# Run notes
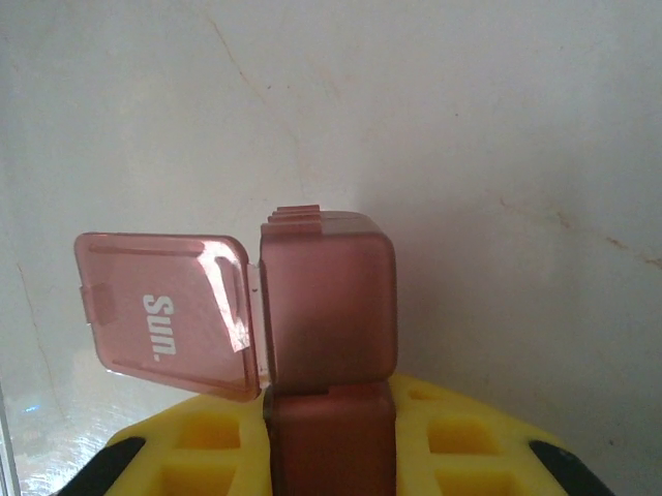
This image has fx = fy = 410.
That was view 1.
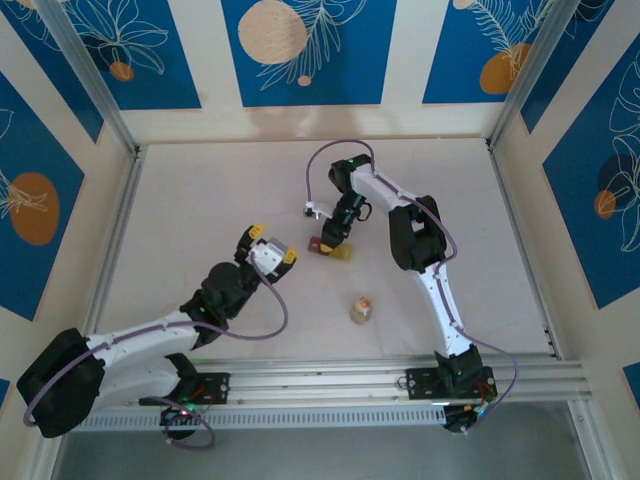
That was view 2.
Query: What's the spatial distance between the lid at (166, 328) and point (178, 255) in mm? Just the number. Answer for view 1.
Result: 14
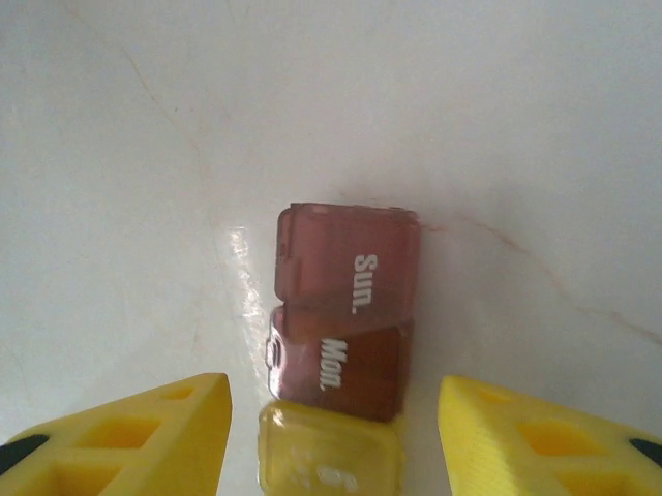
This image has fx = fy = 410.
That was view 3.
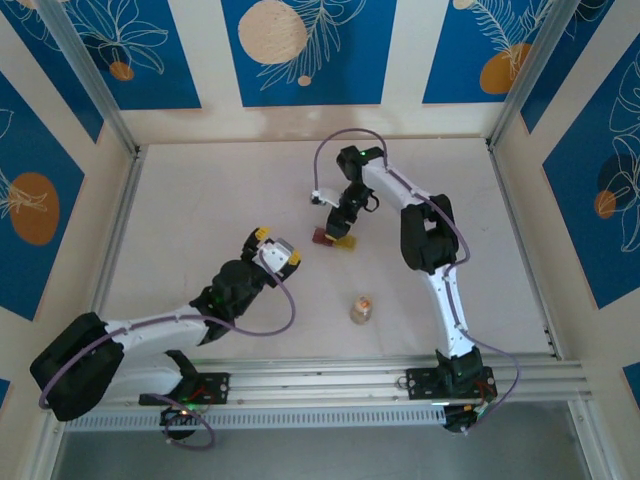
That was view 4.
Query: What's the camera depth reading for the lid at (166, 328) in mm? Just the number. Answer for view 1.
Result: 73
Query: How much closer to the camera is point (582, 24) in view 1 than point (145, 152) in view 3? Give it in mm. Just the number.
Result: 82
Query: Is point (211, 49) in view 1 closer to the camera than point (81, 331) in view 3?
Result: Yes
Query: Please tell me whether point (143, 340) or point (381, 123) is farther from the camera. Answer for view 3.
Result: point (143, 340)
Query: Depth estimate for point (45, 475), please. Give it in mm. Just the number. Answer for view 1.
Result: 241
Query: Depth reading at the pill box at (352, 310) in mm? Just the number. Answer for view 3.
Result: 107
